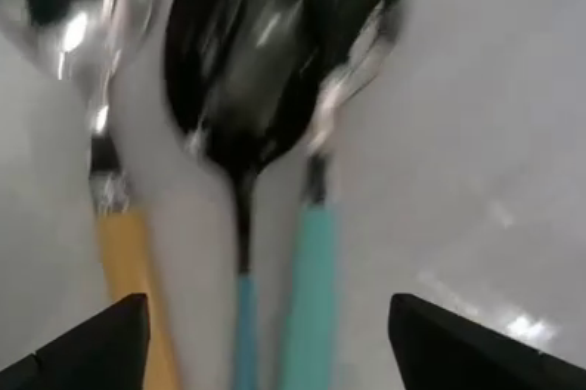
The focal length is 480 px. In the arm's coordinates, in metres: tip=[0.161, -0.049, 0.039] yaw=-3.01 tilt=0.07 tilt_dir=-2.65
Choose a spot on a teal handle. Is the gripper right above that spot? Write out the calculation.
Teal handle: at (307, 352)
Spot straight below the gripper: (246, 235)
Error right in the image ≈ 0.023 m
Error up in the image ≈ -0.045 m
Image right, in the arm's axes = (cos(yaw), sin(yaw)) = (cos(-3.01), sin(-3.01)) = (-0.991, -0.131)
Image up, in the arm's axes = (-sin(yaw), cos(yaw)) = (0.131, -0.991)
Move = error right · image right + error up · image up = 0.023 · (-0.991, -0.131) + (-0.045) · (0.131, -0.991) = (-0.029, 0.042) m
Target = tip + move = (0.161, -0.049) + (-0.029, 0.042) = (0.132, -0.007) m
Distance to move = √((-0.029)² + 0.042²) = 0.051 m
Lined up (within 0.02 m)? 0.051 ≥ 0.02, so no
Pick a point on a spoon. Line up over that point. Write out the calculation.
Spoon: at (71, 6)
Spot straight below the gripper: (246, 235)
Error right in the image ≈ -0.050 m
Error up in the image ≈ 0.070 m
Image right, in the arm's axes = (cos(yaw), sin(yaw)) = (cos(-3.01), sin(-3.01)) = (-0.991, -0.131)
Image up, in the arm's axes = (-sin(yaw), cos(yaw)) = (0.131, -0.991)
Move = error right · image right + error up · image up = -0.050 · (-0.991, -0.131) + 0.070 · (0.131, -0.991) = (0.059, -0.063) m
Target = tip + move = (0.161, -0.049) + (0.059, -0.063) = (0.220, -0.112) m
Distance to move = √(0.059² + (-0.063)²) = 0.086 m
Lined up before the move (within 0.02 m)? 0.086 ≥ 0.02, so no
